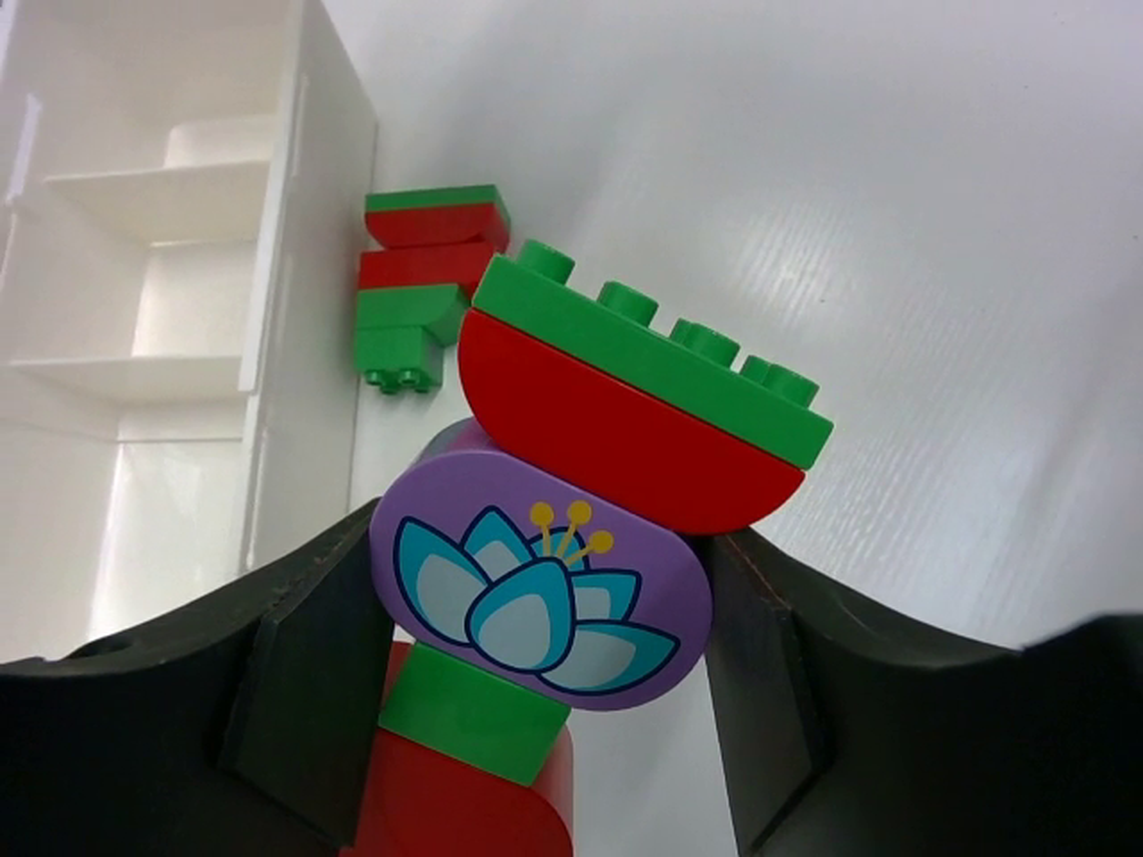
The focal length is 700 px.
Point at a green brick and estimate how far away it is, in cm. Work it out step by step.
Pixel: (450, 706)
Edge pixels: (396, 683), (550, 749)
Apparent size = sqrt((550 - 396)^2 + (749 - 683)^2) = 168 px
Physical size: about 3.1 cm
Distance from the camera = focal length * physical size / apparent size = 700 * 3.1 / 168 = 12.9 cm
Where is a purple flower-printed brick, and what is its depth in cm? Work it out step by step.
Pixel: (506, 566)
Edge pixels: (385, 496), (691, 667)
Apparent size = sqrt((691 - 385)^2 + (667 - 496)^2) = 351 px
Physical size: about 6.2 cm
Distance from the camera = focal length * physical size / apparent size = 700 * 6.2 / 351 = 12.4 cm
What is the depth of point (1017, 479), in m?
0.289
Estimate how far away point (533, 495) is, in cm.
11.7
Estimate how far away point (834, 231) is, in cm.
32.4
